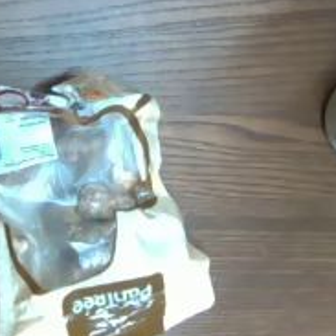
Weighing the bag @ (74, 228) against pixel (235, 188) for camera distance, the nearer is the bag @ (74, 228).
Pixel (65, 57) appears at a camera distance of 38.4 cm.
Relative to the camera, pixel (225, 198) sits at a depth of 44.0 cm.
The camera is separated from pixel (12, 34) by 37.0 cm.
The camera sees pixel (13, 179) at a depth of 35.6 cm.
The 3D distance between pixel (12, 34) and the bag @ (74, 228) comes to 13.0 cm.
